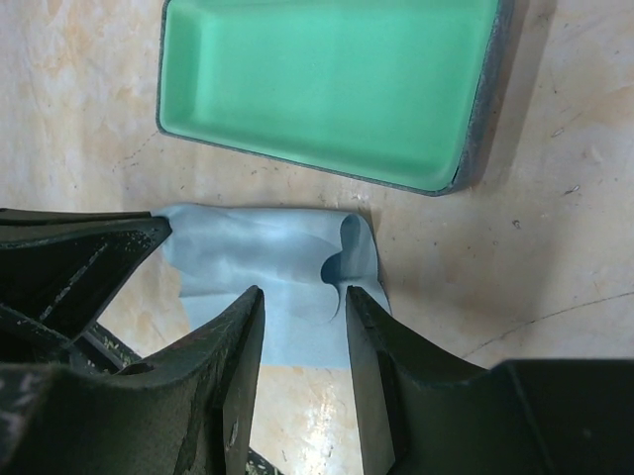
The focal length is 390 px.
### Need to know the nearer one: point (119, 351) or point (502, 133).
point (502, 133)

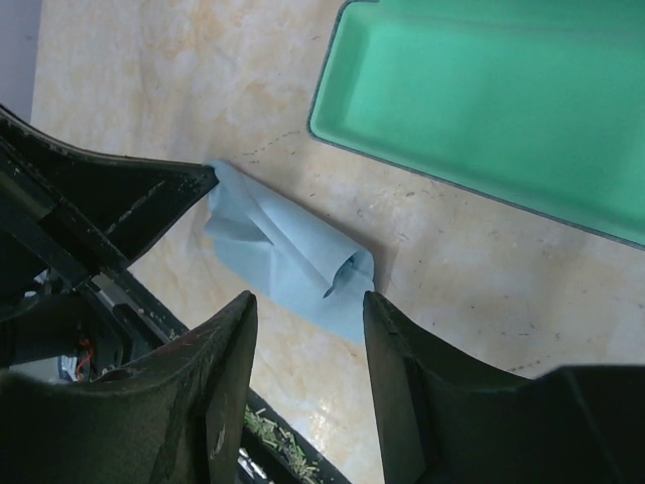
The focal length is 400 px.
### Need to know the nearer one: point (31, 17) or point (644, 359).
point (644, 359)

